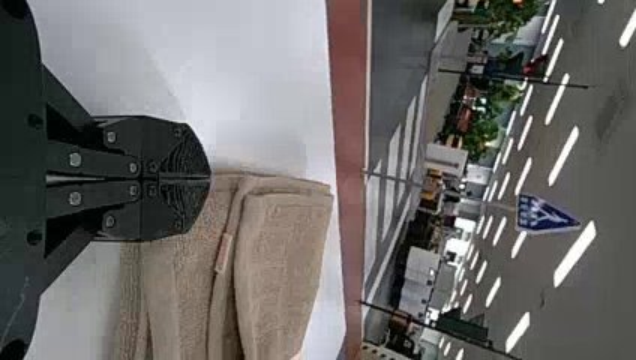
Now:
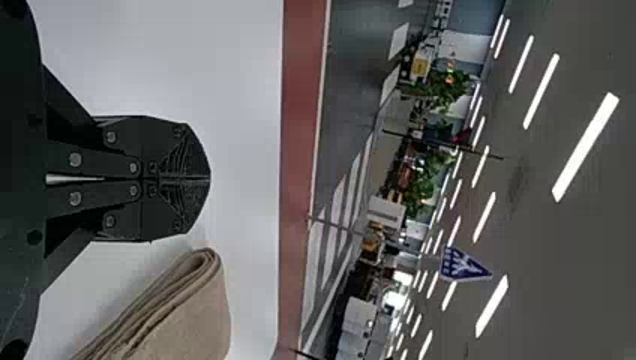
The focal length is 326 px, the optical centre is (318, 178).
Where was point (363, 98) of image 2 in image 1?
[415, 37]
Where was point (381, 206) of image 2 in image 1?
[440, 153]
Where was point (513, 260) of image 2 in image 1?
[602, 204]
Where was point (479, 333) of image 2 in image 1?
[558, 282]
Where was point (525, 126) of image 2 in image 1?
[623, 44]
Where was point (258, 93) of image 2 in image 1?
[293, 17]
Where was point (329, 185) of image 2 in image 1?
[383, 136]
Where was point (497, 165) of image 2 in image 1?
[579, 96]
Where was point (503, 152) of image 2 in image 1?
[588, 79]
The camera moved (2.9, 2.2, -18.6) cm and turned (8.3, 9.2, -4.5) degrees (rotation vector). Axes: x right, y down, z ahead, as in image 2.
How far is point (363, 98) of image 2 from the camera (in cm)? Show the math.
In image 1: (415, 37)
Lens distortion: small
Without the rotation = (415, 37) rotated by (-8.3, -9.2, 4.5) degrees = (365, 99)
Parallax in x = 365 - 363 = 2 px, too small to triangulate
Depth ≈ 513.3 cm
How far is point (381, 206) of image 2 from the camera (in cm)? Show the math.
In image 1: (440, 153)
Lens distortion: small
Without the rotation = (440, 153) rotated by (-8.3, -9.2, 4.5) degrees = (383, 208)
Parallax in x = 383 - 381 = 2 px, too small to triangulate
Depth ≈ 806.4 cm
